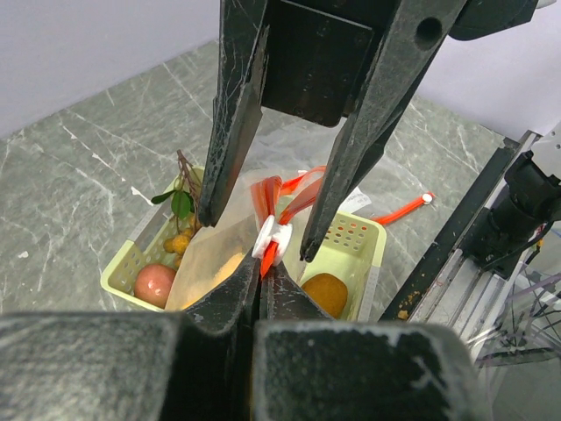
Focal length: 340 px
From where the camera stands, is the spot at pixel column 362, row 207 or the spot at pixel column 80, row 36 closer?
[a] the spot at pixel column 80, row 36
[b] the spot at pixel column 362, row 207
Answer:
b
how far between the spot at pixel column 396, row 278 and the spot at pixel column 362, row 207
[a] 32.6 cm
[b] 7.3 cm
[c] 19.8 cm
[d] 12.0 cm
Answer:
d
How much distance lies between the spot at pixel column 208, row 202 and the spot at pixel column 409, row 297, point to point?
[a] 78.5 cm
[b] 43.9 cm
[c] 140.4 cm
Answer:
b
For the spot at pixel column 396, row 278 and the spot at pixel column 308, row 46, which is farther from the camera?
[a] the spot at pixel column 308, row 46
[b] the spot at pixel column 396, row 278
Answer:
b
Let me know the depth of the spot at pixel column 409, row 297.
[a] 25.3 cm
[b] 6.8 cm
[c] 13.1 cm
[d] 49.0 cm
Answer:
d
Who's farther from the camera here, the spot at pixel column 482, row 183 or the spot at pixel column 208, row 202?
[a] the spot at pixel column 482, row 183
[b] the spot at pixel column 208, row 202
Answer:
a
